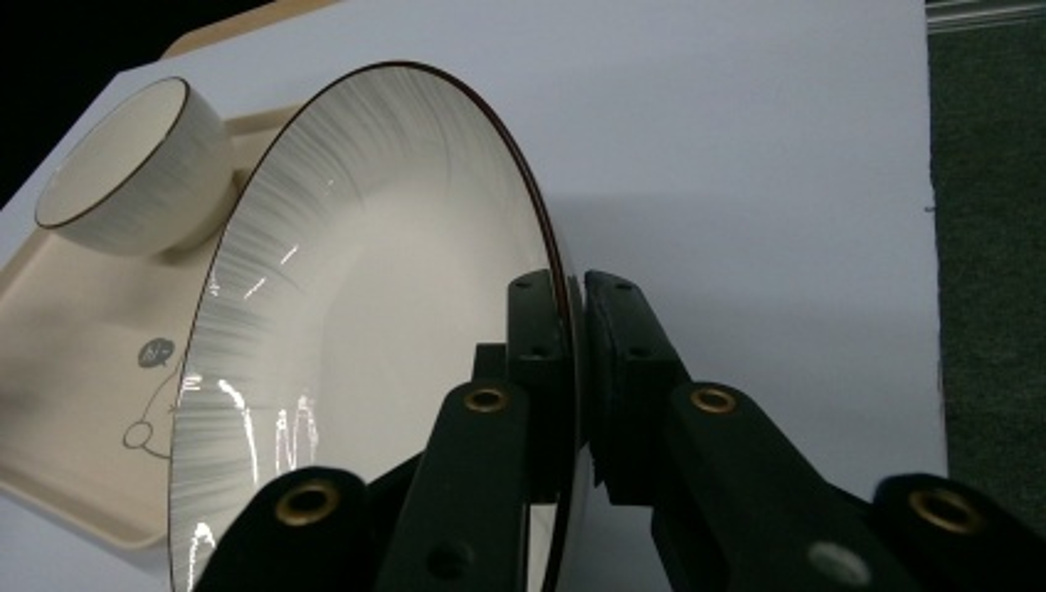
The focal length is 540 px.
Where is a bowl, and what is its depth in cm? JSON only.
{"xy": [139, 191], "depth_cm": 27.8}
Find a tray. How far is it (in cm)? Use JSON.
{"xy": [97, 309], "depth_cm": 35.3}
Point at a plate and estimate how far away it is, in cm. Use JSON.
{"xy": [386, 228], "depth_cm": 19.0}
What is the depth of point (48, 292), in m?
0.398
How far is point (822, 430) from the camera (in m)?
0.146
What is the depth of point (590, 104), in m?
0.253
